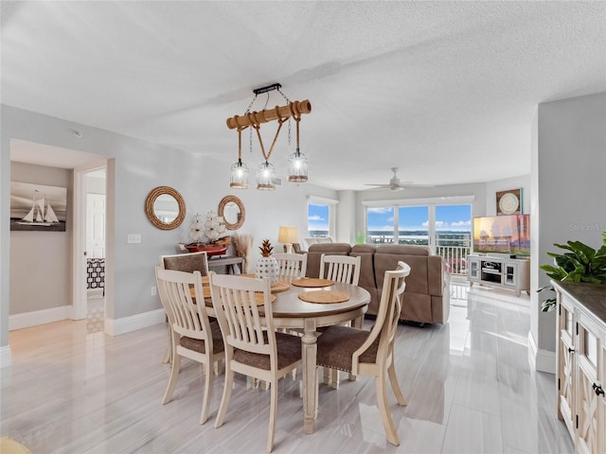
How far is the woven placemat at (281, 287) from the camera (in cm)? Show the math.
Opposite edges: (270, 289), (290, 284)
Actual size ≈ 16.3 cm
Apparent size = √((290 - 270)² + (289 - 284)²) = 21 px
Focal length ≈ 310 px
Depth = focal length × actual size / apparent size = 310 × 16.3 / 21 = 240.6 cm
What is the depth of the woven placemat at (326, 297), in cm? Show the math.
Opposite edges: (298, 296), (349, 296)
Actual size ≈ 36.0 cm
Apparent size = 349 - 298 = 51 px
Depth = focal length × actual size / apparent size = 310 × 36.0 / 51 = 218.8 cm
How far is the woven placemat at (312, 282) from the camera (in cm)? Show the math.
Opposite edges: (291, 282), (333, 282)
Actual size ≈ 36.9 cm
Apparent size = 333 - 291 = 42 px
Depth = focal length × actual size / apparent size = 310 × 36.9 / 42 = 272.4 cm
